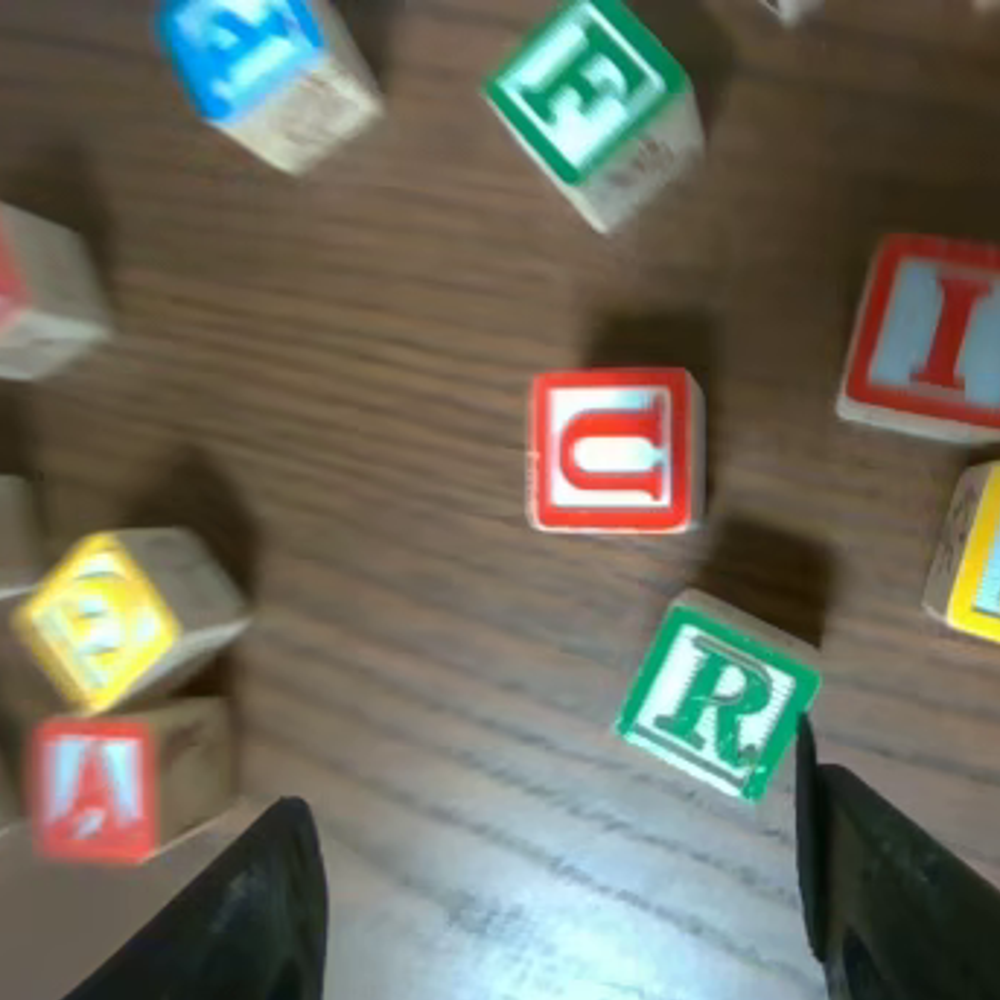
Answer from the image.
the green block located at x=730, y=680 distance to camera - 7 in
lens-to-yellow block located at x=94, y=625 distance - 8 in
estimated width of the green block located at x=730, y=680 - 1 in
